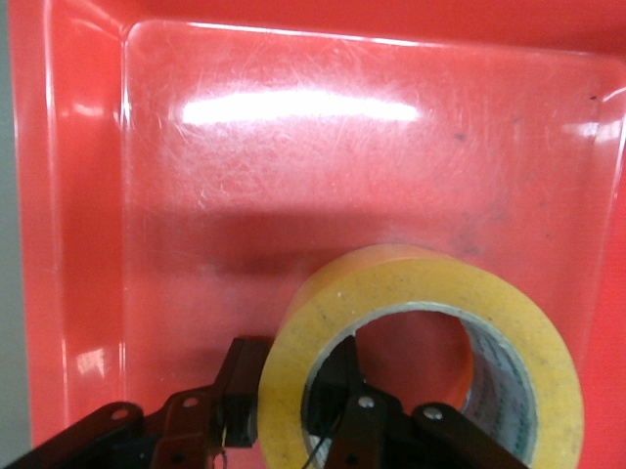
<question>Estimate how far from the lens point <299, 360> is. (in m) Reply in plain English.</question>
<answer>From the viewpoint of this photo, point <299, 360> is 0.123 meters away.</answer>
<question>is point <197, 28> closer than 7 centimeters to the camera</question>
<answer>no</answer>
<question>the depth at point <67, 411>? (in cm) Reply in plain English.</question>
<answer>Point <67, 411> sits 15.1 centimeters from the camera.</answer>
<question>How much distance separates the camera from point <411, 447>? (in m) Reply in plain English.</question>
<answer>Seen from the camera, point <411, 447> lies at a depth of 0.104 meters.</answer>
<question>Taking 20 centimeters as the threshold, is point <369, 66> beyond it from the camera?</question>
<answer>no</answer>
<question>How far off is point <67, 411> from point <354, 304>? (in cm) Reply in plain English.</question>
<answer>Taking depth into account, point <354, 304> and point <67, 411> are 12.6 centimeters apart.</answer>
